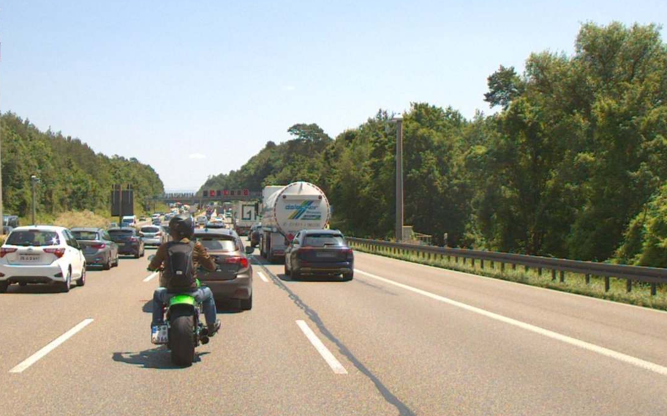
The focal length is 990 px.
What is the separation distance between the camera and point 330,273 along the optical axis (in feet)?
97.1

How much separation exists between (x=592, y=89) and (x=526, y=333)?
139 feet

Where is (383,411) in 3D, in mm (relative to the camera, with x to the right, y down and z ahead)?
(421, 1636, 8364)

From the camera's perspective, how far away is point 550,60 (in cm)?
5747

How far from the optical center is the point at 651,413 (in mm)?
8619

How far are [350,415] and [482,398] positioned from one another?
1475 millimetres

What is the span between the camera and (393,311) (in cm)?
1873

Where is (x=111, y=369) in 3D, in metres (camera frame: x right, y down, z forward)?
(-2.35, 1.64, 10.32)

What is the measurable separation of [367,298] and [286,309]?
383cm

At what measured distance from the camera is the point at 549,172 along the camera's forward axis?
216 feet

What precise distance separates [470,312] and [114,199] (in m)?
63.0

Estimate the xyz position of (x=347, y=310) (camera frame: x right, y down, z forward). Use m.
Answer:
(0.26, 1.85, 18.81)

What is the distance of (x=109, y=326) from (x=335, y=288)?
36.2 ft

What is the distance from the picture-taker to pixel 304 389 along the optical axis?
937 cm

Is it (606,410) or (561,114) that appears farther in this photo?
(561,114)

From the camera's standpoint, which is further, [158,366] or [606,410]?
[158,366]

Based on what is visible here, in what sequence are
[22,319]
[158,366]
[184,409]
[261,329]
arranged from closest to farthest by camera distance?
1. [184,409]
2. [158,366]
3. [261,329]
4. [22,319]

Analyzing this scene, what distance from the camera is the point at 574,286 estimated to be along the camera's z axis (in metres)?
26.7

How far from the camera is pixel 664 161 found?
4836 cm

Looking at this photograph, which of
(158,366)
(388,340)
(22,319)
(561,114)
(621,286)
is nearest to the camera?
(158,366)

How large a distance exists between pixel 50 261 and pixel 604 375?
14.5 m

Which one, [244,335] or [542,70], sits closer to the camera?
[244,335]

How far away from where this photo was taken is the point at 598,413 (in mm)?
8545
